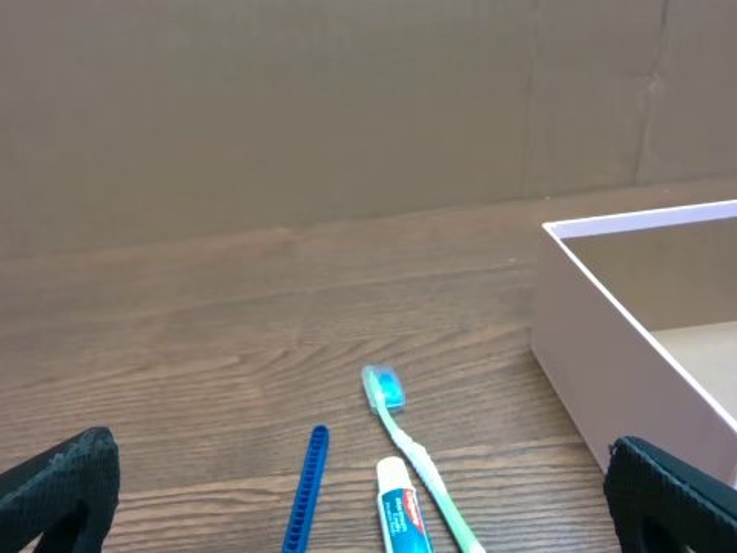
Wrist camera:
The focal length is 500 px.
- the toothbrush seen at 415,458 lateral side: Right.
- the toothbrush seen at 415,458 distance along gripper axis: 139 mm.
